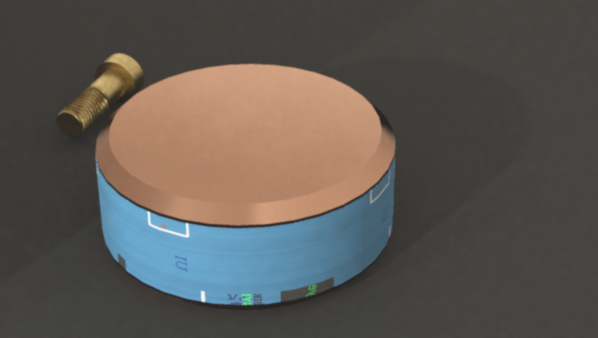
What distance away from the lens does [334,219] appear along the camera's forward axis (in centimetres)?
37.1

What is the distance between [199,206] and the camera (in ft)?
1.197

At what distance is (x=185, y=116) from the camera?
0.402 metres

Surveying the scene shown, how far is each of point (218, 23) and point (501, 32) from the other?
0.106m

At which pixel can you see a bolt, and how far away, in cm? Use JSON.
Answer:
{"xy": [101, 94], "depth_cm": 46.2}

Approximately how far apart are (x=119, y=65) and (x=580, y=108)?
0.157 meters

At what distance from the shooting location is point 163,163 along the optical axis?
38.1 cm

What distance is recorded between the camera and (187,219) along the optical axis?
1.197 ft

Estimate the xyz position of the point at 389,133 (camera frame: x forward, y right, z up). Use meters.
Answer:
(0.399, 0.026, 0.010)

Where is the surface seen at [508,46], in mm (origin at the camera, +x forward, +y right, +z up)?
(514, 77, 45)

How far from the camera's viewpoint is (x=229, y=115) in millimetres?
402

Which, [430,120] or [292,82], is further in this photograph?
[430,120]

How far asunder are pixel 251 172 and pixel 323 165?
0.065 ft

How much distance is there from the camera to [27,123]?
0.468m

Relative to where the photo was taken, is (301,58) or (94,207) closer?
(94,207)

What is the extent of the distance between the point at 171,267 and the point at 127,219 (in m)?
0.018

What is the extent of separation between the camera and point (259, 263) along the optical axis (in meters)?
0.369

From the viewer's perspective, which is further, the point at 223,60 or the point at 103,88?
the point at 223,60
